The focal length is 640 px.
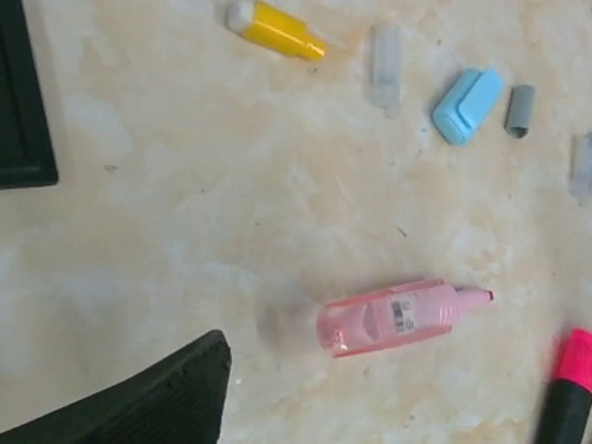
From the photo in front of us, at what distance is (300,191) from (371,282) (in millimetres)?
51

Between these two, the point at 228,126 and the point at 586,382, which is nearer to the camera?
the point at 228,126

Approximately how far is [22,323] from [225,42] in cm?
13.1

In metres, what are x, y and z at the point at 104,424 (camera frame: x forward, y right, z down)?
(0.094, -0.026, 0.028)

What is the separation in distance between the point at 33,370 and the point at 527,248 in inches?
9.72

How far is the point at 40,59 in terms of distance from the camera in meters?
0.234

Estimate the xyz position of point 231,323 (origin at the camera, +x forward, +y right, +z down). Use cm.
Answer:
(24.6, -2.3, 3.8)

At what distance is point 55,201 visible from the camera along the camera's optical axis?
226 millimetres

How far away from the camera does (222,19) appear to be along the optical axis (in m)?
0.273

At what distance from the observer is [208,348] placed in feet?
0.444

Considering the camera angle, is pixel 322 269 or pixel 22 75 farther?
pixel 322 269

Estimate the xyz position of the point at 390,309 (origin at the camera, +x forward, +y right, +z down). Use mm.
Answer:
(263, 40, 36)

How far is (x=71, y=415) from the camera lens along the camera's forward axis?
10.1 cm

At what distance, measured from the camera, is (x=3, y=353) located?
209 mm

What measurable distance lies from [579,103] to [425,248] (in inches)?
7.01

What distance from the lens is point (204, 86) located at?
0.859ft

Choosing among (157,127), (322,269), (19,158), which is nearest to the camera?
(19,158)

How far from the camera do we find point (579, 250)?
36.5cm

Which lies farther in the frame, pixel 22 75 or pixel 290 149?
pixel 290 149

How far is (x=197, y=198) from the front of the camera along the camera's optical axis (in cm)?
25.0

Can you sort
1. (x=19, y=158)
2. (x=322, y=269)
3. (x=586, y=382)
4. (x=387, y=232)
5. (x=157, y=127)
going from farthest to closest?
(x=586, y=382), (x=387, y=232), (x=322, y=269), (x=157, y=127), (x=19, y=158)

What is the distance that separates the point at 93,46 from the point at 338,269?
0.406 ft
